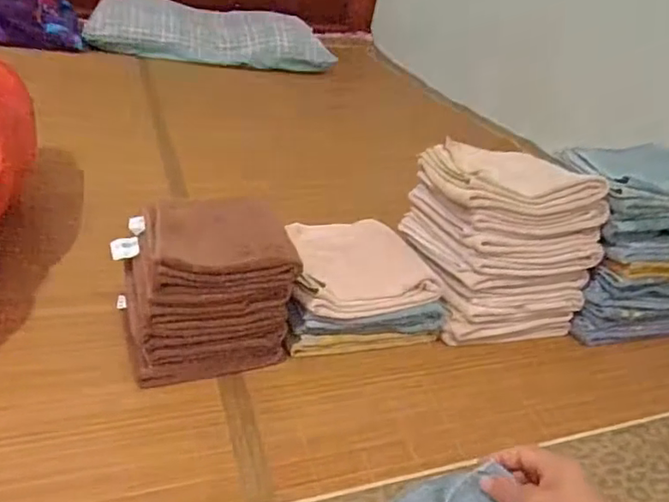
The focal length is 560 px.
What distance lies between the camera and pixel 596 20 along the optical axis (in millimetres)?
1568

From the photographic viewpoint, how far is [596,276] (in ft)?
2.183

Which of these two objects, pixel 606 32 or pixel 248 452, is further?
pixel 606 32

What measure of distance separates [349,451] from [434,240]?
28.8 centimetres

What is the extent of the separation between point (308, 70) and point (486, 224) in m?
1.135

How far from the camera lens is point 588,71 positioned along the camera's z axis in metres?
1.577

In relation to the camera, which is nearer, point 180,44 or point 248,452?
point 248,452

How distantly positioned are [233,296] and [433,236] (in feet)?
0.933

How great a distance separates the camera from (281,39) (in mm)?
1589

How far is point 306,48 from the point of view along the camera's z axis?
1595 millimetres

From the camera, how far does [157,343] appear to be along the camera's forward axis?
50.9 cm

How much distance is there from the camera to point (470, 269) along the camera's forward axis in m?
0.618

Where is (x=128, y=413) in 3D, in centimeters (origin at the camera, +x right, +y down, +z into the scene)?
(-19.2, 15.1, 51.5)

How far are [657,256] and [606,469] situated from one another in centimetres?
26.8

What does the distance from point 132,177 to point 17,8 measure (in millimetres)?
728

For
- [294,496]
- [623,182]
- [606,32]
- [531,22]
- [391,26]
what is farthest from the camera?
[391,26]

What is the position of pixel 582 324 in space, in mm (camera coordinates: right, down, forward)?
(298, 88, 685)

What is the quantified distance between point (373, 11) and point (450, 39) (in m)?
0.308

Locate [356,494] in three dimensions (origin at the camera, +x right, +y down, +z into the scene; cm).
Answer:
(1.8, 20.5, 47.4)

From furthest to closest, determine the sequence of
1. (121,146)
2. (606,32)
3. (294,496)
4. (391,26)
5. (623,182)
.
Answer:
(391,26) → (606,32) → (121,146) → (623,182) → (294,496)

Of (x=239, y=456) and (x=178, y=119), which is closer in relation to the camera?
(x=239, y=456)

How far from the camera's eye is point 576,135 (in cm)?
160.2

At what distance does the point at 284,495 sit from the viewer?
1.546 feet
